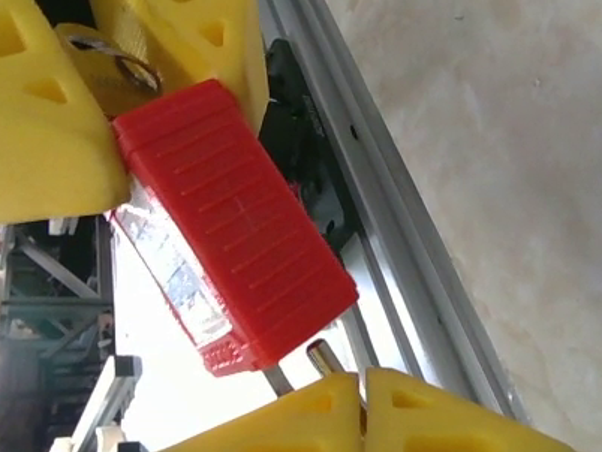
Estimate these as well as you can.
Of the spot at pixel column 364, row 144 and the spot at pixel column 572, row 285, the one sitting further away is the spot at pixel column 364, row 144.
The distance of the spot at pixel column 303, row 448 from the spot at pixel column 574, row 350 is about 0.182 m.
The camera sees the spot at pixel column 574, row 350 at a depth of 0.221 m.
The actual distance between the spot at pixel column 572, row 285 and the spot at pixel column 580, row 288 is close to 0.003 m.
Between the spot at pixel column 303, row 448 and the spot at pixel column 86, row 280, the greater distance from the camera belongs to the spot at pixel column 86, row 280.
Measured point to point, the spot at pixel column 86, row 280 and the spot at pixel column 213, row 60 are 3.700 m apart.
